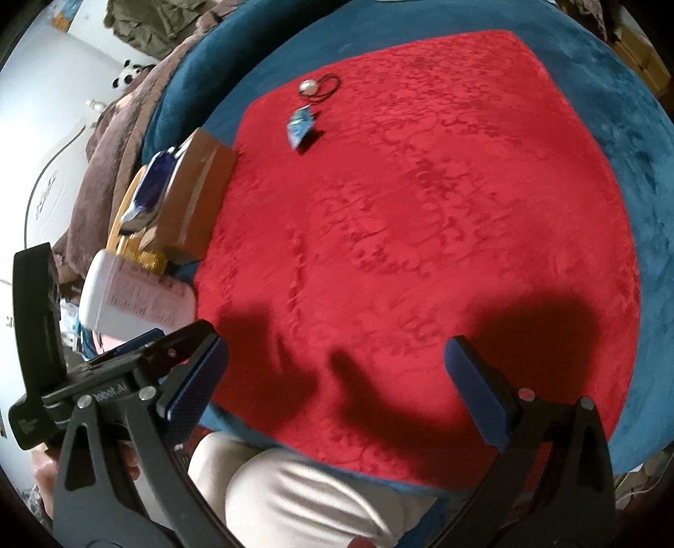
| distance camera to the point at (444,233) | 15.1cm |
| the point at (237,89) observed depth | 48.6cm |
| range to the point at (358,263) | 18.0cm |
